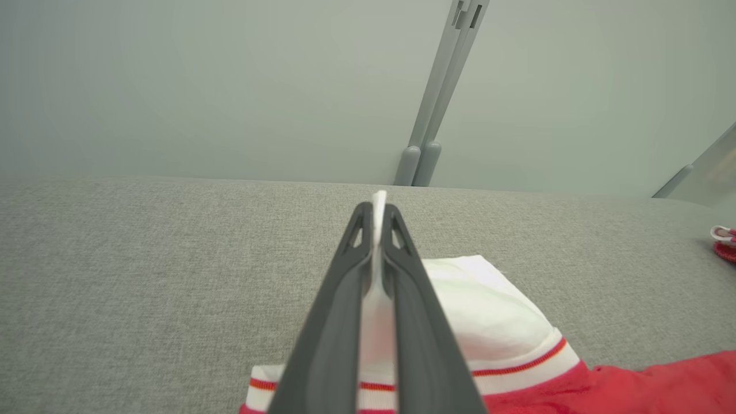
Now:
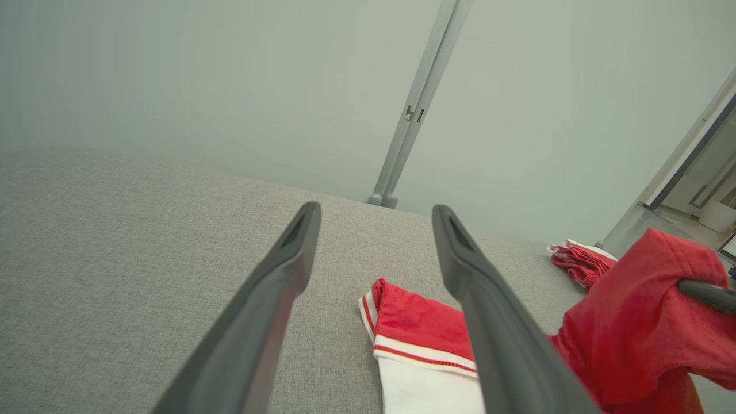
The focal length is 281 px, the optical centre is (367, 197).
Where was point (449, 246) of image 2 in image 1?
on the gripper
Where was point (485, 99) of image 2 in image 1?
out of view
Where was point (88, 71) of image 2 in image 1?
out of view
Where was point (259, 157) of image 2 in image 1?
[239, 119]
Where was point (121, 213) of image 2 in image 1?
out of view
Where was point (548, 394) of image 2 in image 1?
on the gripper
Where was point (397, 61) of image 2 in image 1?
out of view
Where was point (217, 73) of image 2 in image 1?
out of view
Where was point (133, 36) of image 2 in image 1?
out of view
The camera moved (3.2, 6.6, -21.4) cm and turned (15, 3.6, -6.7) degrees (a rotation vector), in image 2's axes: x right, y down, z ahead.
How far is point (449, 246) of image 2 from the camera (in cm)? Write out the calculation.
In image 1: it moves with the camera, so can't triangulate
Depth ≈ 8.2 cm
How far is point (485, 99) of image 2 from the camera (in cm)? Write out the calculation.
In image 1: out of view, so can't triangulate
Depth ≈ 72.6 cm
